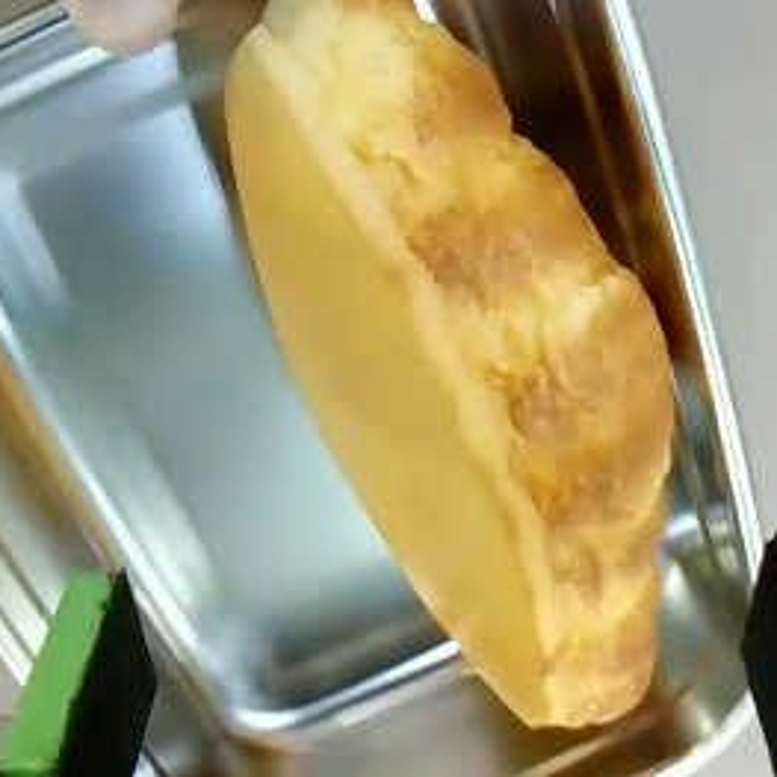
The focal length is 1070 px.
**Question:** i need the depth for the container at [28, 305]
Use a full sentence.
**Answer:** The container at [28, 305] appears at a camera distance of 19.1 centimetres.

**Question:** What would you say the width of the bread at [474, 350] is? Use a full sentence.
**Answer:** For the bread at [474, 350], the width is 5.3 centimetres.

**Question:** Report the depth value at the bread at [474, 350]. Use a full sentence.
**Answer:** Seen from the camera, the bread at [474, 350] lies at a depth of 14.7 centimetres.

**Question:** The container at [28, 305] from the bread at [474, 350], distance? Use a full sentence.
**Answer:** Going straight from the container at [28, 305] to the bread at [474, 350] covers 8.9 centimetres.

